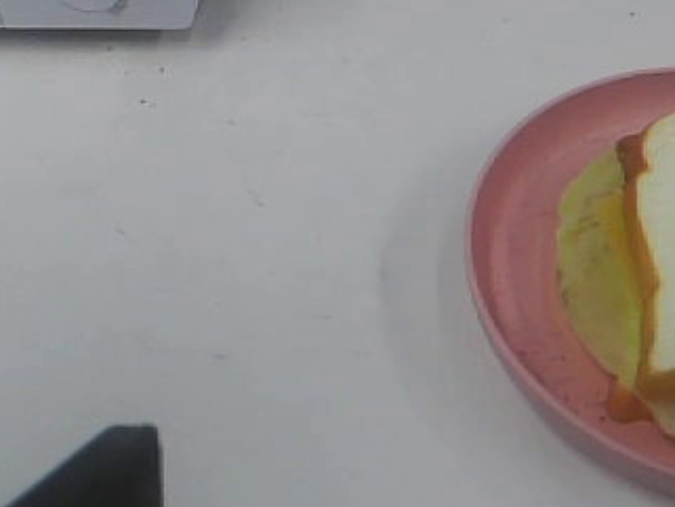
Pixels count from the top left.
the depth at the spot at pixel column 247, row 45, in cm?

54.1

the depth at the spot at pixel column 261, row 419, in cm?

39.9

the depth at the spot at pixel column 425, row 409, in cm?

39.5

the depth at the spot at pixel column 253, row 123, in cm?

50.4

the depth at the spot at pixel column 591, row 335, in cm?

38.3

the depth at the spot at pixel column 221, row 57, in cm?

53.6

